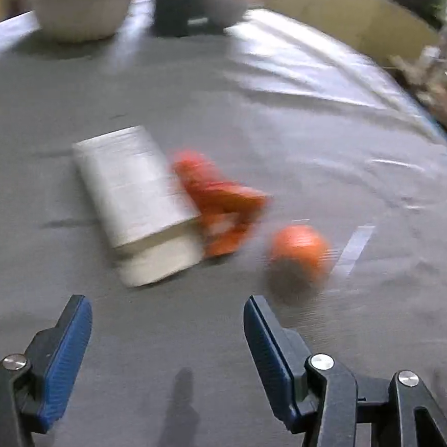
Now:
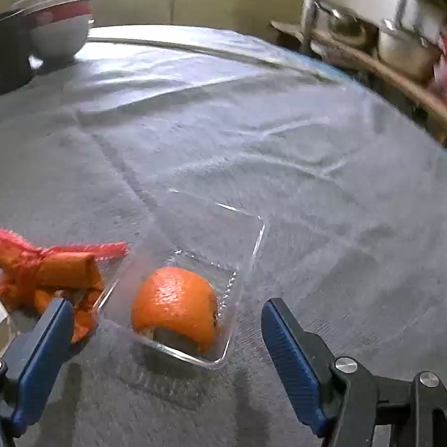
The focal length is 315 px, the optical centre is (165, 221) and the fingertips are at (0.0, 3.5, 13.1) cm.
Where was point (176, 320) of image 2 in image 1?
[309, 260]
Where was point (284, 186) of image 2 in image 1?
[375, 204]
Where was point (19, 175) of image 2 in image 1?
[187, 114]
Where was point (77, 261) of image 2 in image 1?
[250, 197]
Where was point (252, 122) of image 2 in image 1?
[365, 146]
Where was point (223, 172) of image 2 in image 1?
[337, 176]
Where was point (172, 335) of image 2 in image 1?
[299, 270]
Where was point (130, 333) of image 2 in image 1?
[262, 262]
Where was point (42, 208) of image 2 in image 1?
[209, 148]
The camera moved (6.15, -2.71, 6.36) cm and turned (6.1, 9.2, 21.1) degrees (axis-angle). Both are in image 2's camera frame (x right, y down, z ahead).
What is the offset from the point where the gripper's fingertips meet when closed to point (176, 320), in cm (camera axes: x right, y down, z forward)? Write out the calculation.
In image 1: (309, 260)
Lens distortion: too large to triangulate
Depth: about 13.0 cm
Right of the camera: about 0.5 cm
Down from the camera: about 4.3 cm
From the fingertips = (right, down, depth) - fingertips = (0.5, 4.3, 13.0) - (0.0, 3.5, 13.1) = (0.5, 0.8, -0.1) cm
Is that point where the fingertips would close? yes
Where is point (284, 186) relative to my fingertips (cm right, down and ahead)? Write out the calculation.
In image 1: (375, 204)
Lens distortion: too large to triangulate
Depth: about 23.6 cm
Right of the camera: about 9.5 cm
Down from the camera: about -2.8 cm
From the fingertips = (right, down, depth) - fingertips = (9.5, -2.8, 23.6) - (0.0, 3.5, 13.1) = (9.5, -6.3, 10.5) cm
Is that point where the fingertips would close? no
